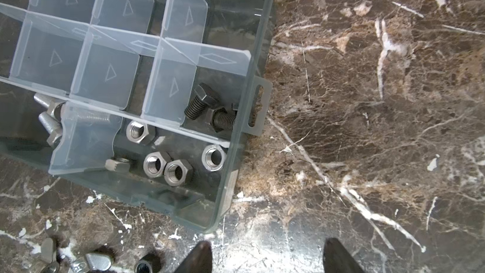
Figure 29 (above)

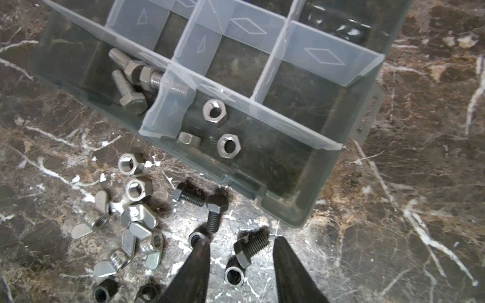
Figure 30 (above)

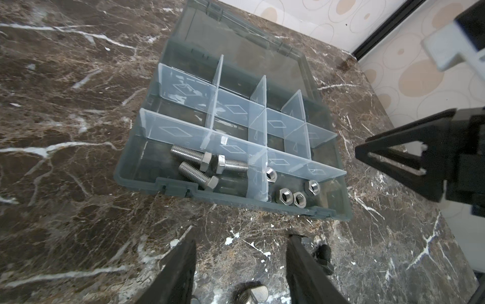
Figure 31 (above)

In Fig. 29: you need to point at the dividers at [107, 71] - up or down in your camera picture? up
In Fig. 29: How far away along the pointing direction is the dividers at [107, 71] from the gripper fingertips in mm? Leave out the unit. 138
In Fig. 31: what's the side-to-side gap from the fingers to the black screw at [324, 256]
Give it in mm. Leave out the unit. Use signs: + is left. -122
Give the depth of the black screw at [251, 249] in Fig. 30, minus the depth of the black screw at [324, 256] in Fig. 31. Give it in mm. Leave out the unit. -76
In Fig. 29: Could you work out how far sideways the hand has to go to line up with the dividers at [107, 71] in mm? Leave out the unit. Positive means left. 153
